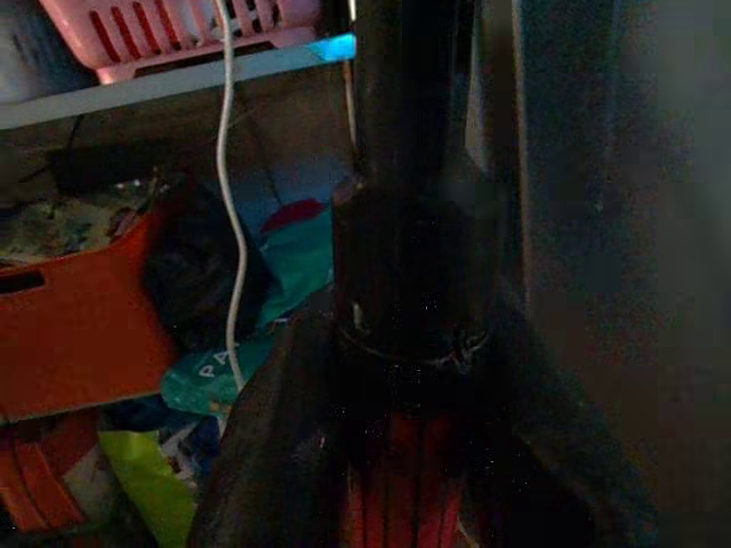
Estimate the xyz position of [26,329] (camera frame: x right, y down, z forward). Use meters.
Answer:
(-0.387, 0.066, 0.508)

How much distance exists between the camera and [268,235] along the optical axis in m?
0.70

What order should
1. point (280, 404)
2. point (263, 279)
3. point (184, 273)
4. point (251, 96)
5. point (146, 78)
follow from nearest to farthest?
point (280, 404)
point (146, 78)
point (184, 273)
point (263, 279)
point (251, 96)

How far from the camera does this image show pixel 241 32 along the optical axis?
16.75 inches

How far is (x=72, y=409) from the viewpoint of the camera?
0.59m

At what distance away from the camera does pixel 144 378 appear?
56.5cm

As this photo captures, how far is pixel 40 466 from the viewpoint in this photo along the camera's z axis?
0.61 meters

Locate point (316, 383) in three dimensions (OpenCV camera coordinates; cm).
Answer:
(-0.7, 1.5, 6.1)

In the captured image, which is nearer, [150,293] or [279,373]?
[279,373]

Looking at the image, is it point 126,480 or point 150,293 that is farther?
point 126,480

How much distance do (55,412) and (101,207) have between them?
27.8 cm

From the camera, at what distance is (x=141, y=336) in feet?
1.75

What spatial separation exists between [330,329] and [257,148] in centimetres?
80.5

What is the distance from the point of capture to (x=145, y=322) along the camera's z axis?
528mm

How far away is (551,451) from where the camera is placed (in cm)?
5.5

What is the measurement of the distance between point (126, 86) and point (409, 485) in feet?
1.57

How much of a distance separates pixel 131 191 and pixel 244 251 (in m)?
0.30

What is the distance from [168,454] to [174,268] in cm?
30.2

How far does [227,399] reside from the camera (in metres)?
0.53

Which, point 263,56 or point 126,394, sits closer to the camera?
point 263,56

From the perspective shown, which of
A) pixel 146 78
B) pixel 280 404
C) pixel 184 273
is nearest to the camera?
pixel 280 404

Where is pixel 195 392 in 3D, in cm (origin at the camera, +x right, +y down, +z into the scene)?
(-20.6, 14.3, 53.7)

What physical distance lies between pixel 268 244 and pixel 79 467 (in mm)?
423
